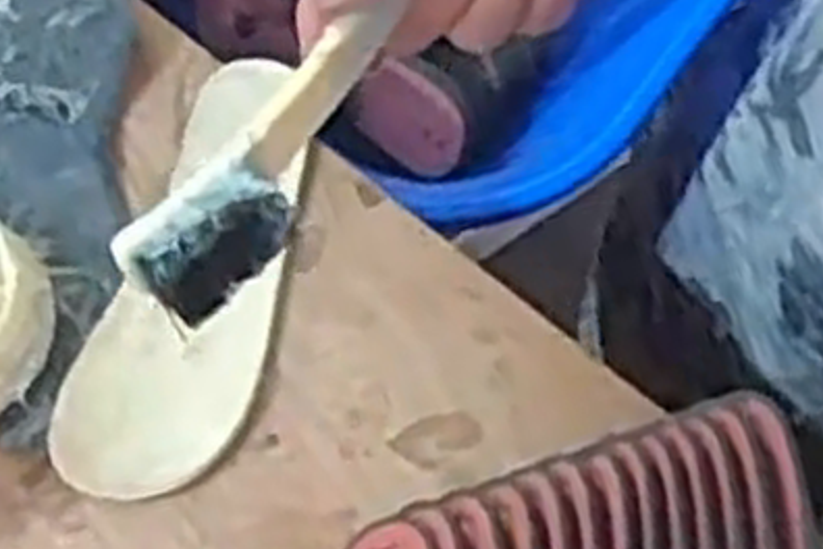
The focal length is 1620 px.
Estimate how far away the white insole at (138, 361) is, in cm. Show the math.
Edges: (291, 72), (91, 498)
True size ~ 18.4 cm
Size in the image = sqrt((291 - 91)**2 + (498 - 72)**2) = 471 px
Distance from the camera = focal length * true size / size in the image = 1620 * 18.4 / 471 = 63.3 cm
